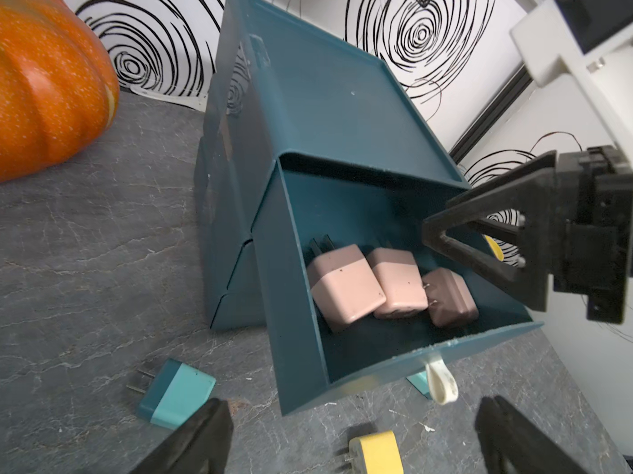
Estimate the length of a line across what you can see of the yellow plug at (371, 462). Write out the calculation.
True size ≈ 4.8 cm
Edge pixels: (352, 467), (399, 456)
Size in pixels = √((399 − 352)² + (467 − 456)²) = 48 px
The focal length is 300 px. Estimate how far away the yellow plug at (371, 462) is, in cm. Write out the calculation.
Depth = focal length × true size ÷ size in pixels = 300 × 4.8 ÷ 48 = 30.0 cm
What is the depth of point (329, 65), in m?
0.28
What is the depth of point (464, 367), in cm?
46.3
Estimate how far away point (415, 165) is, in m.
0.25
